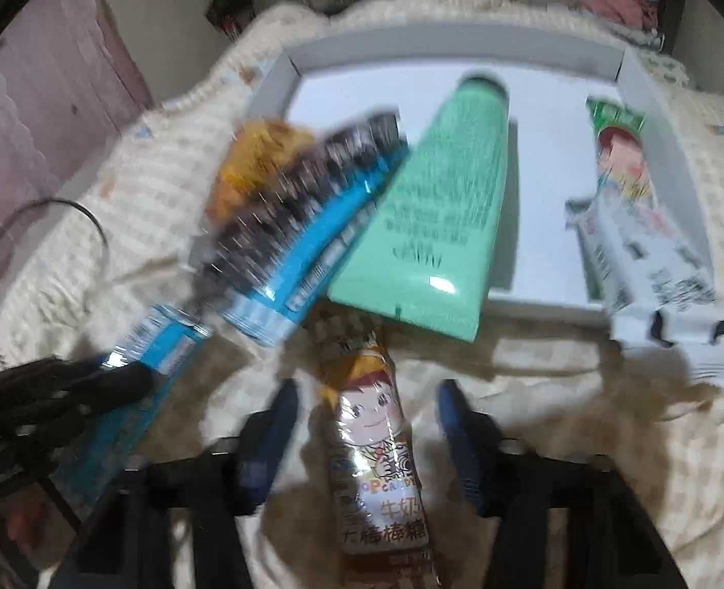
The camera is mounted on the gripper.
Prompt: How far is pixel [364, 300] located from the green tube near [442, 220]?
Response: ~3.9 cm

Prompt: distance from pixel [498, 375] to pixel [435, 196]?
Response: ~7.4 cm

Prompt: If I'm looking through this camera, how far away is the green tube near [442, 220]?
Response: ~10.5 cm

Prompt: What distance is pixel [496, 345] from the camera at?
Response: ~12.1 cm

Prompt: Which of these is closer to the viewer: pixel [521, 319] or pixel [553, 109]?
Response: pixel [521, 319]

